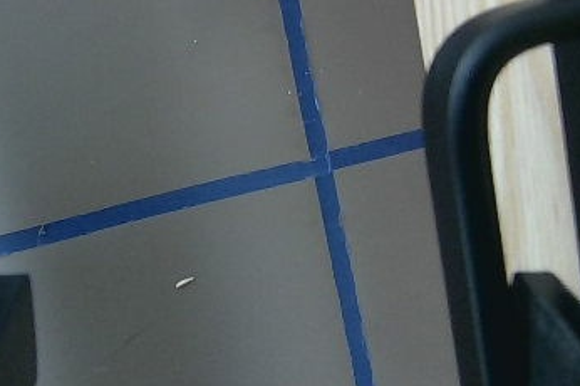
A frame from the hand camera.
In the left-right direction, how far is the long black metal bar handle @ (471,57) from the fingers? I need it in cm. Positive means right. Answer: +3.4
